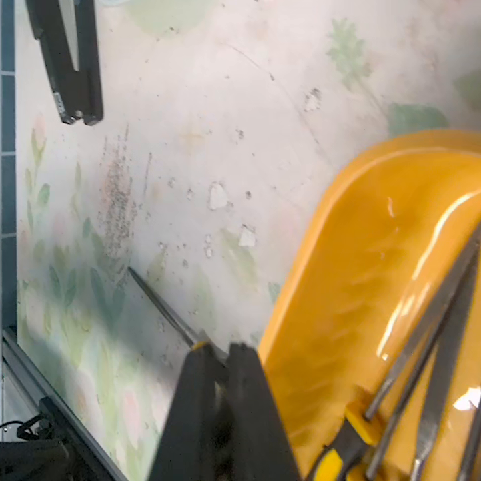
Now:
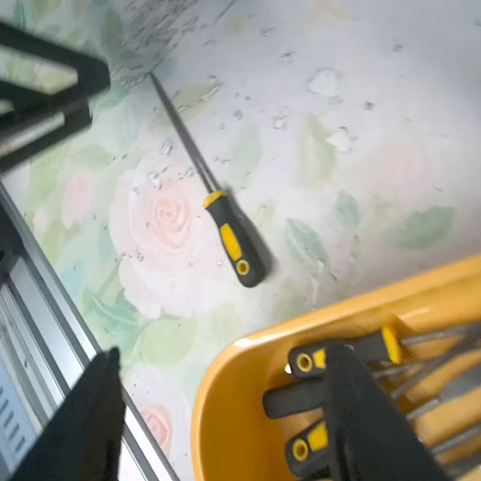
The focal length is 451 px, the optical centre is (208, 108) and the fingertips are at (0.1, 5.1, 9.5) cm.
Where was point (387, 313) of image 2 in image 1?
[344, 387]
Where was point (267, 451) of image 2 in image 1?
out of view
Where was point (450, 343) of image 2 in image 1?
[395, 390]
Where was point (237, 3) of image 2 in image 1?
[149, 173]
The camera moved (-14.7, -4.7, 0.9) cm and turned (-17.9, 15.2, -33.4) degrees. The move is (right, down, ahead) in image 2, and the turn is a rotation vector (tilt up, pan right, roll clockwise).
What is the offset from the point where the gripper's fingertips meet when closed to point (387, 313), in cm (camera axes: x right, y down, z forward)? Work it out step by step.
Match in image 1: (344, 387)
Lens distortion: small
Without the rotation = (344, 387) rotated by (17.9, -15.2, 33.4) degrees = (102, 217)
Shift in x = 102 - 387 = -285 px
Pixels from centre = 102 - 208 = -106 px
Depth = (focal length × move right - pixels from centre × move ahead) / shift = (451 × (-14.7) - (-106) × 0.9) / (-285) = (-6629.7 - (-95.4)) / (-285) = -6534.3 / (-285) = 22.9 cm
Right of the camera ≈ 9.1 cm
Down from the camera ≈ 9.7 cm
Offset = (right, down, depth) - fingertips = (9.1, 9.7, 22.9) - (0.1, 5.1, 9.5) = (9.0, 4.6, 13.4) cm
Would the fingertips close on that exact spot? no
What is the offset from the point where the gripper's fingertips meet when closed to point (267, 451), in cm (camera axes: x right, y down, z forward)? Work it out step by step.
Match in image 1: out of view, so can't triangulate
Estimated depth ≈ 24.5 cm
Right of the camera ≈ 3.2 cm
Down from the camera ≈ 17.4 cm
Offset = (right, down, depth) - fingertips = (3.2, 17.4, 24.5) - (0.1, 5.1, 9.5) = (3.1, 12.3, 15.0) cm
Would the fingertips close on that exact spot? no
